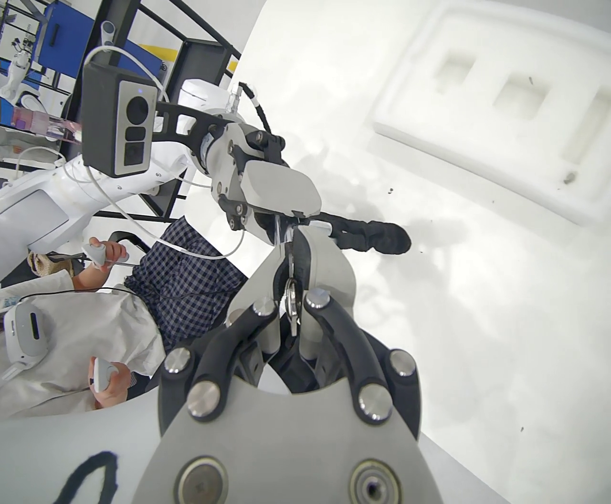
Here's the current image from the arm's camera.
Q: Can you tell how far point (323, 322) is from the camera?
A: 7.3 centimeters.
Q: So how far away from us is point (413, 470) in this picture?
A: 4.3 centimeters.
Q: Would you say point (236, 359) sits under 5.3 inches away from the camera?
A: Yep.
